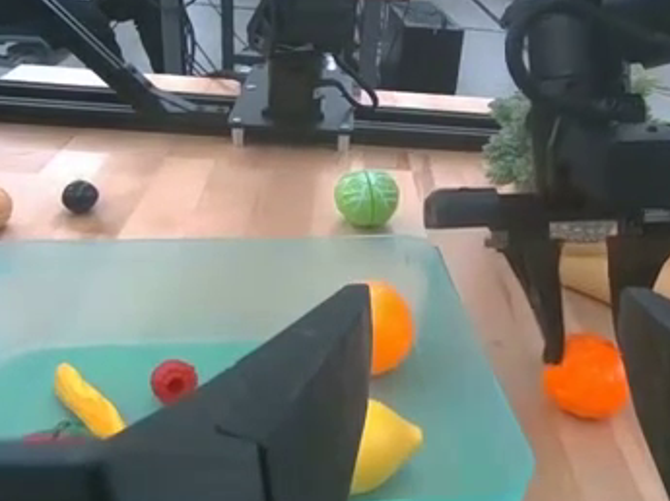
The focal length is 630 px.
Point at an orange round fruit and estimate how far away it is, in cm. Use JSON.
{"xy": [585, 381], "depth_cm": 35.4}
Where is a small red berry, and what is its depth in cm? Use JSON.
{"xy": [175, 377], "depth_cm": 32.8}
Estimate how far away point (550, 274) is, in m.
0.345
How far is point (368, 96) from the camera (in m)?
0.732
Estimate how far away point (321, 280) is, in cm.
37.9
